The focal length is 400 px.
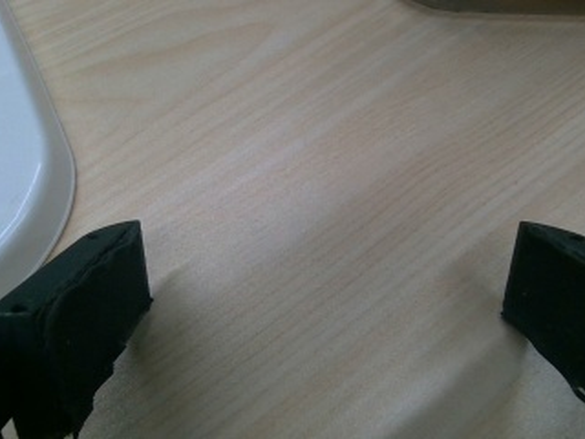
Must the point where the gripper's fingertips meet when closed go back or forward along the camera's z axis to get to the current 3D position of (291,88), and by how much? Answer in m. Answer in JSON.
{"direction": "forward", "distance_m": 0.019}

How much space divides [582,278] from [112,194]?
114mm

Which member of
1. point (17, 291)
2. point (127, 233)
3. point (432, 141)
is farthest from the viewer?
point (432, 141)

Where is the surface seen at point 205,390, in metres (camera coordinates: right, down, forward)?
(-0.020, 0.040, 0.093)

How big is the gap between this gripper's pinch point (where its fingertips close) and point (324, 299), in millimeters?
17

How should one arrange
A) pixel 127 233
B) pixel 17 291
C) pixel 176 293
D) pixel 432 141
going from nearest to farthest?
pixel 17 291 < pixel 127 233 < pixel 176 293 < pixel 432 141

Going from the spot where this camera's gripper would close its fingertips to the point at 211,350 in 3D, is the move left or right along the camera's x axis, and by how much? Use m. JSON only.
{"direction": "left", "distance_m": 0.029}

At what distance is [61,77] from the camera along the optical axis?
136 millimetres

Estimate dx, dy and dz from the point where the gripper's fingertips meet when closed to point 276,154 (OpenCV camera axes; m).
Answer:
(-0.014, -0.027, 0.008)

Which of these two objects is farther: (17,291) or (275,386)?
(275,386)

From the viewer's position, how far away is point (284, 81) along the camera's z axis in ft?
0.441

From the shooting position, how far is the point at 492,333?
9.8 cm

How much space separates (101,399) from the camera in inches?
3.60

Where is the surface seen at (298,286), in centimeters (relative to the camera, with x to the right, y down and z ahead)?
(0.2, 1.7, 10.3)

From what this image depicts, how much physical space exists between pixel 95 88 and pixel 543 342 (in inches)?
5.74

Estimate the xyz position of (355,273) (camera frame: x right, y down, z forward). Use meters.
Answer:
(0.017, 0.014, 0.105)

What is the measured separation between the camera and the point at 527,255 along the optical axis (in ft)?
0.253

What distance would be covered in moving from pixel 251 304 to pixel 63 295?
0.159 ft

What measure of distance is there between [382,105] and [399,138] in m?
0.014

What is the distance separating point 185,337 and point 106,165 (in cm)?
5.9

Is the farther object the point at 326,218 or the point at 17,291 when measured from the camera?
the point at 326,218

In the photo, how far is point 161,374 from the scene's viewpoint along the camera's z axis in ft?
0.309

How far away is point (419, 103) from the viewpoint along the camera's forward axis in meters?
0.130

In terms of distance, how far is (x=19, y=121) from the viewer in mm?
113

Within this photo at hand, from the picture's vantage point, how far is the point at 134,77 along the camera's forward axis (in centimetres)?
13.6

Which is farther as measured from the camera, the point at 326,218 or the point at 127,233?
the point at 326,218

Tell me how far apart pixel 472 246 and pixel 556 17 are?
10.4 centimetres
